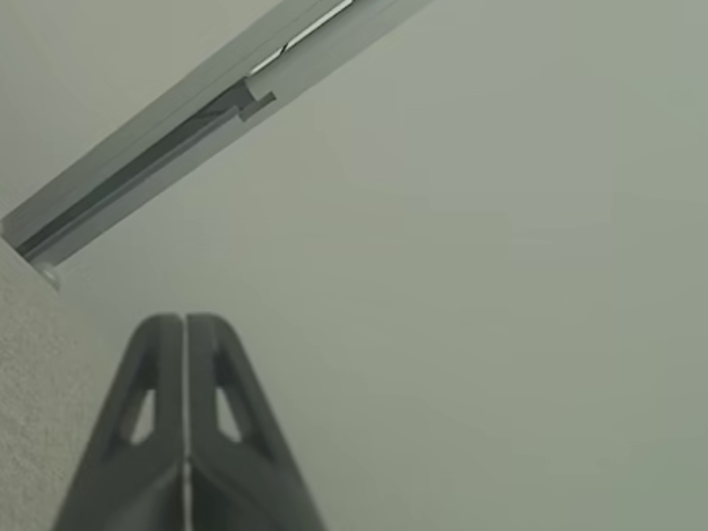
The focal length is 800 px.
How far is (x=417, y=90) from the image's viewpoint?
72.3 cm

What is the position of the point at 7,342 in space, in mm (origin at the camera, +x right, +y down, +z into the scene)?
(-155, 34, 337)

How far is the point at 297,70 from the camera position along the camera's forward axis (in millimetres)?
695

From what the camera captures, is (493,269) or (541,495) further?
(541,495)

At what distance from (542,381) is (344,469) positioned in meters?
0.233

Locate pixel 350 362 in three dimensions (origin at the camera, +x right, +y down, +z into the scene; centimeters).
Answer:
(-0.3, 9.8, 84.1)

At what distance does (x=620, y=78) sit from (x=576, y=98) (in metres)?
0.040

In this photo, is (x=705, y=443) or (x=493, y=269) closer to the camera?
(x=493, y=269)

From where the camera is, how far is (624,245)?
2.725 feet

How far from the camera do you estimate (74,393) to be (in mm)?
367

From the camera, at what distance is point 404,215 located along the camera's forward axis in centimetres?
77.5

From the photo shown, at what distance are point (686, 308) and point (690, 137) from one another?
7.28 inches

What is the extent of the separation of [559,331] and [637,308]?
0.079m

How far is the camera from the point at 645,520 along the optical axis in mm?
1011

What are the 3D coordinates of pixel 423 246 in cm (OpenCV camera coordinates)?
(6.6, -2.0, 79.5)

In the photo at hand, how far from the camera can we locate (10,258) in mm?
408

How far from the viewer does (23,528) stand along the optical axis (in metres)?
0.266

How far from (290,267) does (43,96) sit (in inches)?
11.16

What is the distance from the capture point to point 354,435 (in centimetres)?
88.6

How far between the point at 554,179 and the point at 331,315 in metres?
0.244
